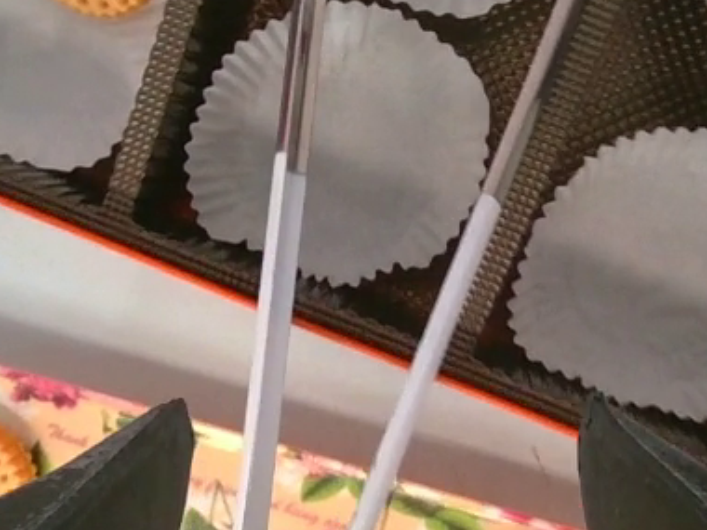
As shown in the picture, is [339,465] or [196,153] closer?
[196,153]

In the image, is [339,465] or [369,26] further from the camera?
[339,465]

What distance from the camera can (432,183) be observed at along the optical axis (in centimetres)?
24.7

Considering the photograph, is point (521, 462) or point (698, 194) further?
point (521, 462)

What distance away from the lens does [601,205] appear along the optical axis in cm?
24.3

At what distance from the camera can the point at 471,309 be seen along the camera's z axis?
220mm

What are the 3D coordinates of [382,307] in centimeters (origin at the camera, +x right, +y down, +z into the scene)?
(0.9, 1.4, 24.8)

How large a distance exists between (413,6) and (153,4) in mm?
81

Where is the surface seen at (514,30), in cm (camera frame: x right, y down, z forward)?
(4.9, -7.0, 24.6)

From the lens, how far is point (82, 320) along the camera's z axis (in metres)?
0.285

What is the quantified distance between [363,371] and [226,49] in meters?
0.112

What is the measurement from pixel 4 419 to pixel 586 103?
0.226 metres

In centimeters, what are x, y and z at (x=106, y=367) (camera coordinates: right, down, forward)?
(-8.7, 3.7, 28.6)

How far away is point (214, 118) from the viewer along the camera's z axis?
0.244m

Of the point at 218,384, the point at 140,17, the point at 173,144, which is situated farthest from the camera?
the point at 218,384

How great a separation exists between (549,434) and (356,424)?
2.61 inches

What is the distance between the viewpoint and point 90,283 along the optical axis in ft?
0.930

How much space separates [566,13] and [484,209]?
0.054 metres

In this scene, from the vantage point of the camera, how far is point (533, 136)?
0.698 ft

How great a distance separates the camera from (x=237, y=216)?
247mm

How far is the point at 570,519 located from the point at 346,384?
90 millimetres

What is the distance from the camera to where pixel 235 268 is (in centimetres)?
22.8

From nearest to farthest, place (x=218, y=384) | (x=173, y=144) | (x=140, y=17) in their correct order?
1. (x=173, y=144)
2. (x=140, y=17)
3. (x=218, y=384)
